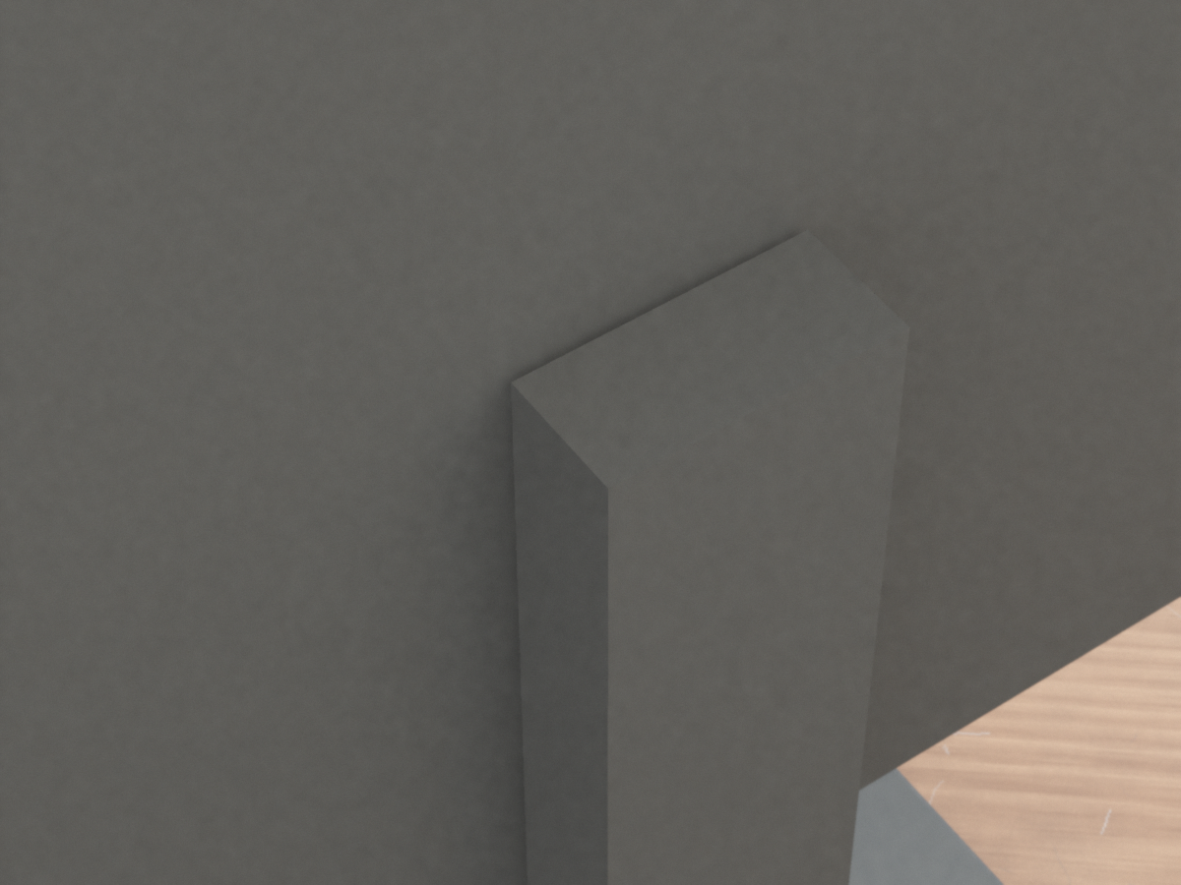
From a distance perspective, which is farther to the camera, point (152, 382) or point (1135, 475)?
point (1135, 475)

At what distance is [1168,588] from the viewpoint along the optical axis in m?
0.649

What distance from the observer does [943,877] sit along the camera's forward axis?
723mm

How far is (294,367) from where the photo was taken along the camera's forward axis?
431 mm

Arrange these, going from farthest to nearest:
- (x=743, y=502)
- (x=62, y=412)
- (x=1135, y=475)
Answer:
1. (x=1135, y=475)
2. (x=743, y=502)
3. (x=62, y=412)

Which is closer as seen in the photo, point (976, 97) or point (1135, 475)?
point (976, 97)

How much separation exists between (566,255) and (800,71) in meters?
0.044

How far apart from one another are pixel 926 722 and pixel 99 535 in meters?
0.238

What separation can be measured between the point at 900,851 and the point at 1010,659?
0.115 m

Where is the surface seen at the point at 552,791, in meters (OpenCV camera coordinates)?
(-0.006, 0.059, 0.528)

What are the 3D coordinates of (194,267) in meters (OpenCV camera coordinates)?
(-0.051, -0.023, 0.406)

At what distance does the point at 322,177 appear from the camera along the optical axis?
40.9 centimetres

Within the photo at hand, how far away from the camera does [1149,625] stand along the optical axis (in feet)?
2.569

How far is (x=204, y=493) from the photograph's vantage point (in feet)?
1.435

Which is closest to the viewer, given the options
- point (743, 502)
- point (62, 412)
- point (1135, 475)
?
point (62, 412)

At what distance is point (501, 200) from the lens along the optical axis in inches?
17.11

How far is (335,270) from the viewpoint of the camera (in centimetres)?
42.3

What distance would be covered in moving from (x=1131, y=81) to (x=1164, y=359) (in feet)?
0.277

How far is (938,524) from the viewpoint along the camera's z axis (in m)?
0.571

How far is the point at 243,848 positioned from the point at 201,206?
0.462 ft

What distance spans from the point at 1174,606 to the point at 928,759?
8.0 centimetres

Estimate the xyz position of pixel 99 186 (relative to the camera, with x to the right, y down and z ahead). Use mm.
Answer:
(-60, -32, 386)
